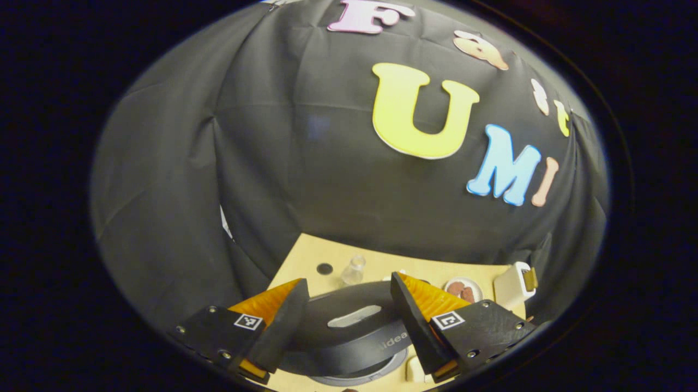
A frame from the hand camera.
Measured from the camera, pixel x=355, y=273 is 43 cm away.
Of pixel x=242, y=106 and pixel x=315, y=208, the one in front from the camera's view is pixel x=242, y=106.
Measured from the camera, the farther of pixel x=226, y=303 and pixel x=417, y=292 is pixel x=226, y=303.
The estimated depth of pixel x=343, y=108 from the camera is 47 cm.
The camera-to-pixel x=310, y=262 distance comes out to 60 cm.
